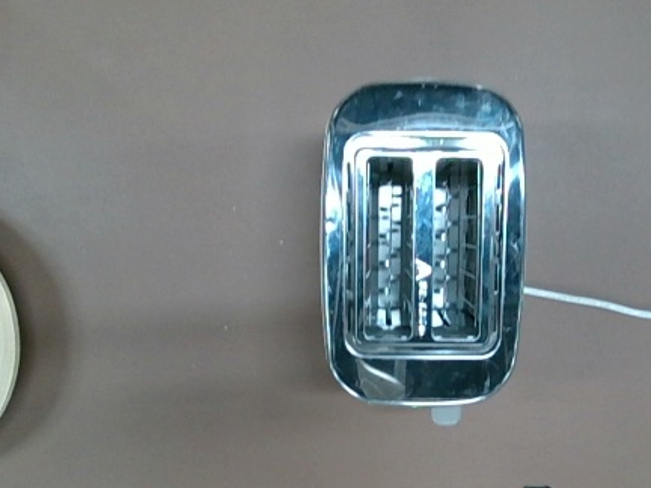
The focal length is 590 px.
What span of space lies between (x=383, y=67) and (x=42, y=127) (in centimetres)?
35.9

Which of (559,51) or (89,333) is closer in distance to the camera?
(559,51)

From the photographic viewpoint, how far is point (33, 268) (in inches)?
25.85

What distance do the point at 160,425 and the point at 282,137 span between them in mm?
339

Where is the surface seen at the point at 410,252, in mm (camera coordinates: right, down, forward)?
(66, 7, 444)

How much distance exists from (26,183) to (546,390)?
597 mm

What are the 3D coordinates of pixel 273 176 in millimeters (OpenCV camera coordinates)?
(-53, -69, 625)

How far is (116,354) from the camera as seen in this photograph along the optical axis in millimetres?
650

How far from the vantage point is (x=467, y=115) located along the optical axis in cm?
42.9

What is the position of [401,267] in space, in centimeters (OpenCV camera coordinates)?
(6.0, 1.8, 45.2)

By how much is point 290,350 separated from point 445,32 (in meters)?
0.369

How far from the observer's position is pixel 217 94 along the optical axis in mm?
628

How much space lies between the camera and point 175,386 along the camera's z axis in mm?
645

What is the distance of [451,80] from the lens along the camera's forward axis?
1.980 ft

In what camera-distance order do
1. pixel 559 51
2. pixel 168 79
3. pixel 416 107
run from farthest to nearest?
pixel 168 79, pixel 559 51, pixel 416 107

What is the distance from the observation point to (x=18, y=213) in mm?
655

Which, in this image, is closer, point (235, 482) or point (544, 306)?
point (544, 306)

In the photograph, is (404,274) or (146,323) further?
(146,323)

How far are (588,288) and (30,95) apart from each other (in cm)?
61.7

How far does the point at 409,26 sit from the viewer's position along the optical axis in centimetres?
60.6

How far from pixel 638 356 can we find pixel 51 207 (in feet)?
2.124

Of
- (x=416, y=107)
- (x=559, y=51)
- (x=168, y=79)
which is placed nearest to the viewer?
(x=416, y=107)

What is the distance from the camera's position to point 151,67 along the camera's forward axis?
2.077ft
